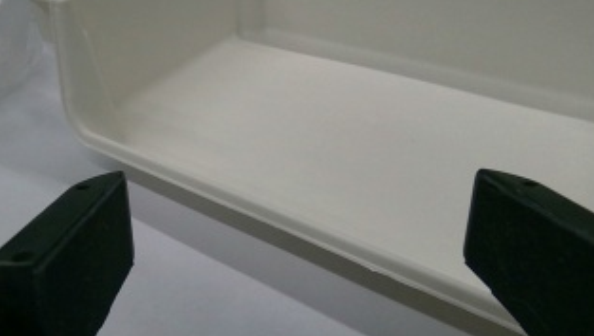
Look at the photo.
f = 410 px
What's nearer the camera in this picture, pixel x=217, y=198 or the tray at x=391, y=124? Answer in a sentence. In this photo, of pixel x=217, y=198 and the tray at x=391, y=124, the one closer to the camera is pixel x=217, y=198.
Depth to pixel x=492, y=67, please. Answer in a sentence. In this image, the depth of pixel x=492, y=67 is roughly 28.2 centimetres.
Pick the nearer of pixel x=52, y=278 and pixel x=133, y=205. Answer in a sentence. The nearer to the camera, of pixel x=52, y=278 and pixel x=133, y=205, is pixel x=52, y=278.
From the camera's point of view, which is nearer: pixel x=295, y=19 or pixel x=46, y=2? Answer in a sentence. Comparing how far pixel x=295, y=19 and pixel x=46, y=2 are from the camera, the nearer is pixel x=46, y=2.
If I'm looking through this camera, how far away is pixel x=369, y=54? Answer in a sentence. From where the picture was taken, pixel x=369, y=54 is about 31.0 centimetres away.
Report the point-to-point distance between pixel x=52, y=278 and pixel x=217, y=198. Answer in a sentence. Measured point to point, pixel x=52, y=278 and pixel x=217, y=198 are 9.9 centimetres apart.
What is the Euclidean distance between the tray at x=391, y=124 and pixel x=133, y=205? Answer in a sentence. The distance of the tray at x=391, y=124 from pixel x=133, y=205 is about 14.9 centimetres.
